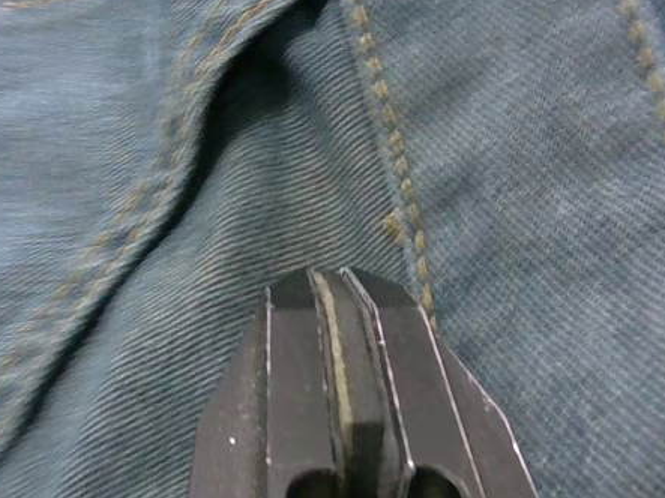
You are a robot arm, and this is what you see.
Distance from the surface at <207, 462> to the surface at <20, 164> (cm)? 9.2 centimetres
Estimate the distance from the camera to the surface at <179, 158>. Give it in cm. 10.8 centimetres
Which is nearer in depth, the surface at <568, 134> or the surface at <120, 33>? the surface at <568, 134>
What's the front-to-back distance from the surface at <207, 462> to the surface at <153, 161>, relative to the camera (cm)? 5.2 centimetres
